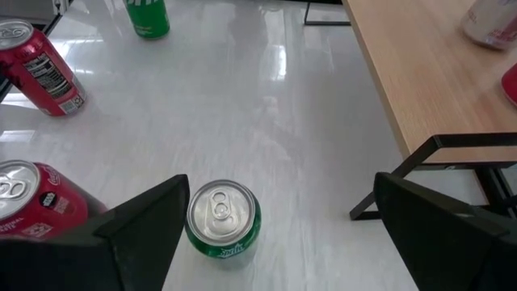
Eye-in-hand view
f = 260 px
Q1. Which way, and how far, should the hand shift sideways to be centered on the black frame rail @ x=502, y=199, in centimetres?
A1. The horizontal offset in the image from the tool tip to the black frame rail @ x=502, y=199 is 31.8 cm right.

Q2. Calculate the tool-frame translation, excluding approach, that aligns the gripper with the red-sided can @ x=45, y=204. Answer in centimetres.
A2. The sideways and vertical offset from the gripper's axis to the red-sided can @ x=45, y=204 is 18.8 cm left and 6.7 cm down.

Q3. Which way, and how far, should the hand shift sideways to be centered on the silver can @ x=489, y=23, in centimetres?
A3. The horizontal offset in the image from the tool tip to the silver can @ x=489, y=23 is 24.0 cm right.

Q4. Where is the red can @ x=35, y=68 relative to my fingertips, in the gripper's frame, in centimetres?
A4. In the tool frame, the offset from the fingertips to the red can @ x=35, y=68 is 28.5 cm left, 3.3 cm up and 23.6 cm forward.

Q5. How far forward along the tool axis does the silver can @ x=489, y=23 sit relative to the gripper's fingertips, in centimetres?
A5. Moving straight along its axis, the tool tip reaches the level of the silver can @ x=489, y=23 after 21.4 cm.

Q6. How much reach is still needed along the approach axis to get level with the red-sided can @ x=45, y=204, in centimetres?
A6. Moving straight along its axis, the tool tip reaches the level of the red-sided can @ x=45, y=204 after 9.0 cm.

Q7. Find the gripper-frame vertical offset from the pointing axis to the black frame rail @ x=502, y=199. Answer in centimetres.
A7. The up/down offset of the black frame rail @ x=502, y=199 from the tool axis, in the end effector's frame, is 13.4 cm down.

